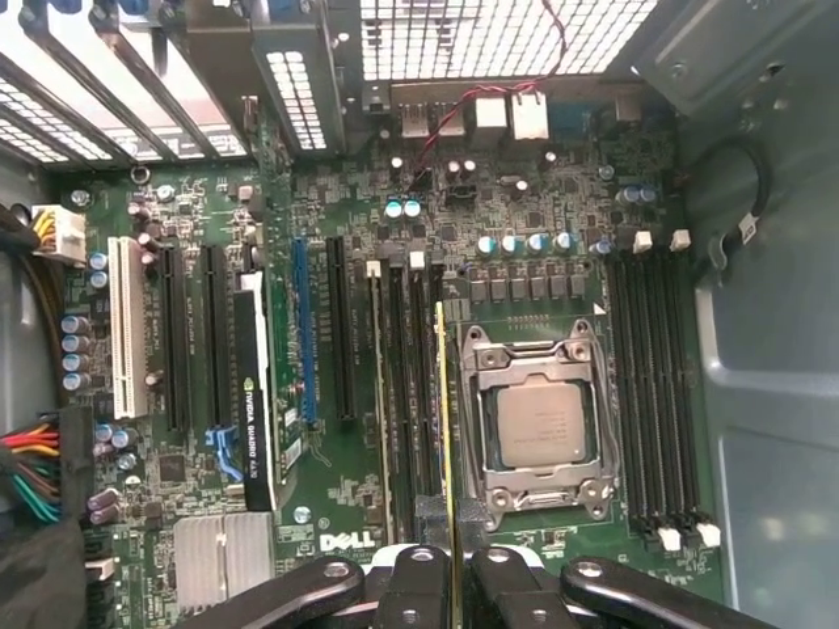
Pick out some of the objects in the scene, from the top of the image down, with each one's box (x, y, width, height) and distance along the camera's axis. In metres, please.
green computer motherboard: [62, 118, 660, 511]; 0.256 m
white power connector: [31, 204, 56, 62]; 0.239 m
silver CPU processor: [461, 320, 158, 211]; 0.258 m
black cable connector: [58, 405, 36, 114]; 0.235 m

